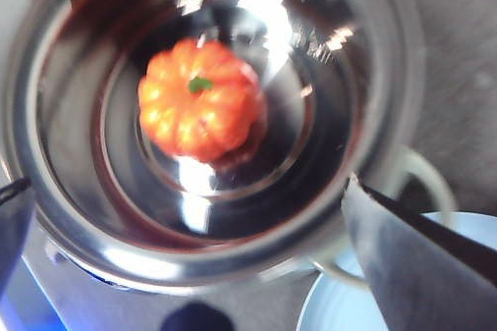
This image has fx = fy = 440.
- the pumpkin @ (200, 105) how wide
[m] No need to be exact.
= 0.08
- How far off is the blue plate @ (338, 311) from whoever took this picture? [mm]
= 299
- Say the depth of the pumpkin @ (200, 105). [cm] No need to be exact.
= 27
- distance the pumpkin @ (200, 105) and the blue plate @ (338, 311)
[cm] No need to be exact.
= 17
